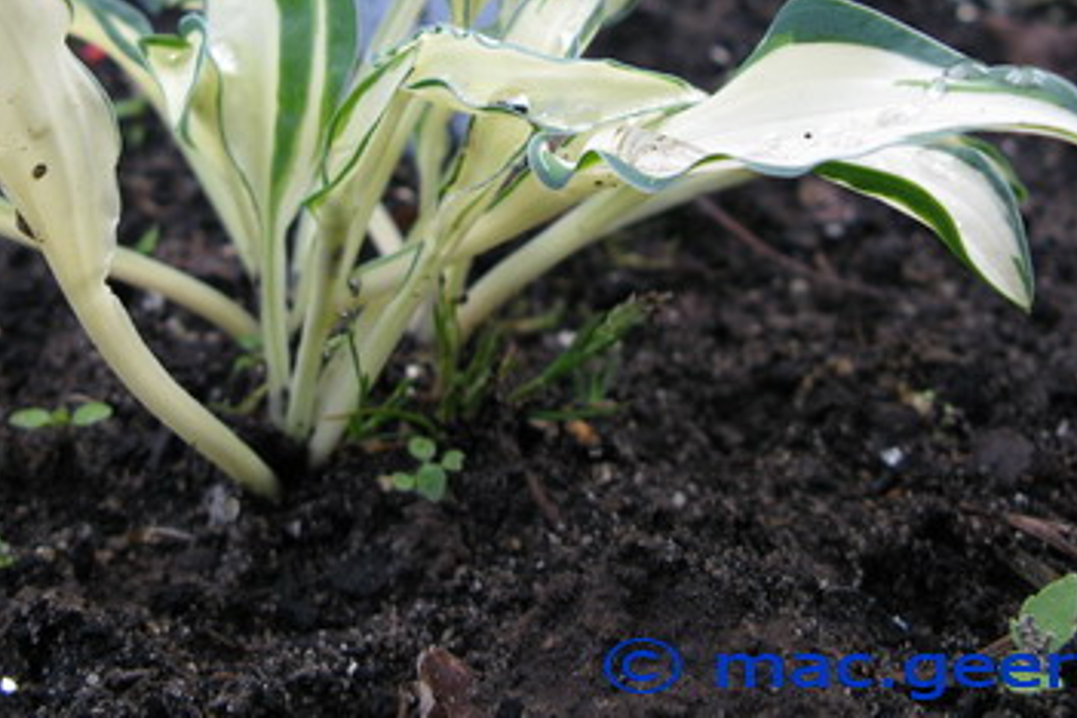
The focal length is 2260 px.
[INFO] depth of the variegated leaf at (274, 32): 0.39 m
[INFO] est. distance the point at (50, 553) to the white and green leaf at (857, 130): 0.16 m
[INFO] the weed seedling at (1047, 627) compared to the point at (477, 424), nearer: The weed seedling at (1047, 627)
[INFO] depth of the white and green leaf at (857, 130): 0.33 m
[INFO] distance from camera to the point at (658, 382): 0.43 m
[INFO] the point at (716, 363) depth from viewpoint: 0.44 m
